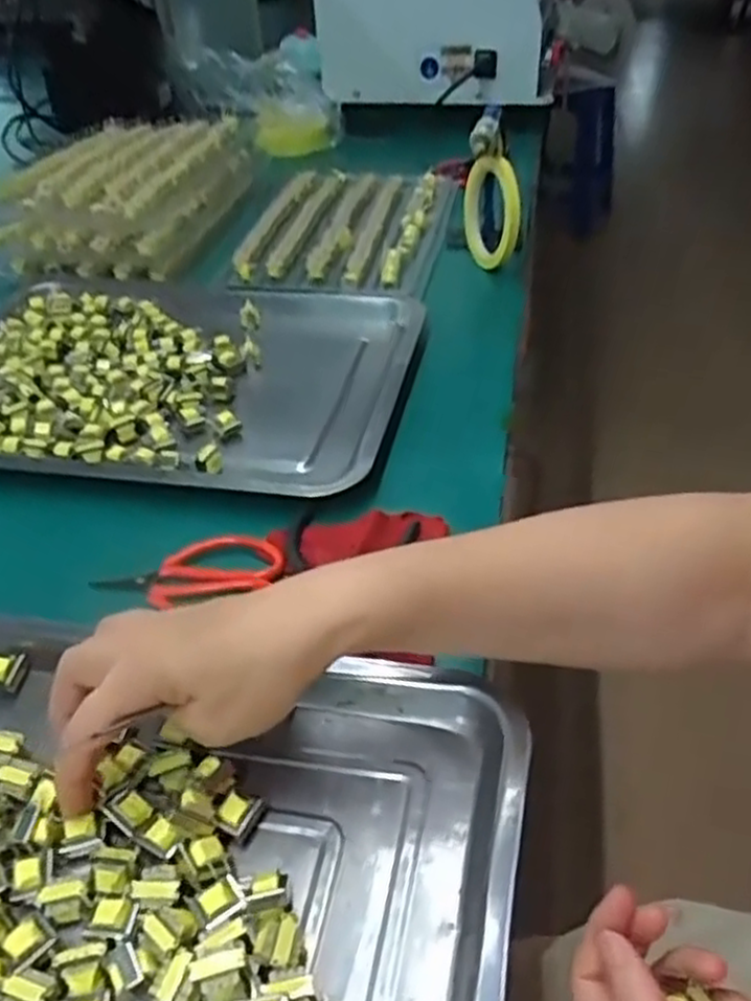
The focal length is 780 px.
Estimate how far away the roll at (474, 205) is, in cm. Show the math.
Edge pixels: (492, 153), (492, 272)
Physical size ≈ 11.5 cm
Size in pixels = 272 - 153 = 119 px
Distance = focal length * physical size / size in pixels = 780 * 11.5 / 119 = 75.4 cm
